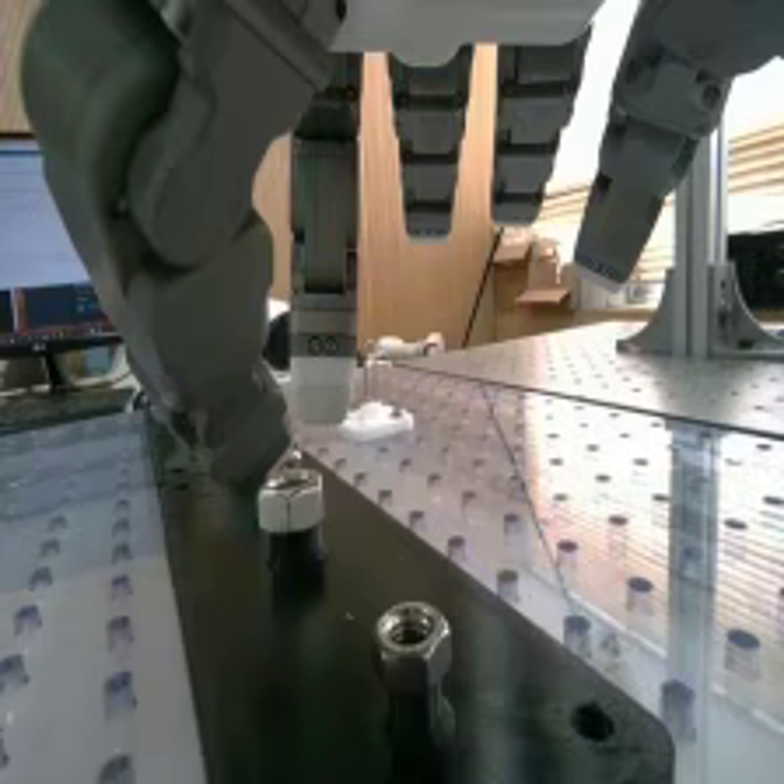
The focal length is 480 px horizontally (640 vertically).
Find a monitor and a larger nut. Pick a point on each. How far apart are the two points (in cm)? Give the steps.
Monitor: pixel (50, 302), depth ≈ 91.1 cm
Larger nut: pixel (414, 642), depth ≈ 8.6 cm
Difference across the image ≈ 68.6 cm
Depth difference = 91.1 − 8.6 = 82.5 cm
Straight-line distance = √(difference across the image² + depth difference²) = √(68.6² + 82.5²) = 107.3 cm
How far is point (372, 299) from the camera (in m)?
2.929
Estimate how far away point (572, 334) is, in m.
0.634
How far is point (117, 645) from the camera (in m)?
0.127
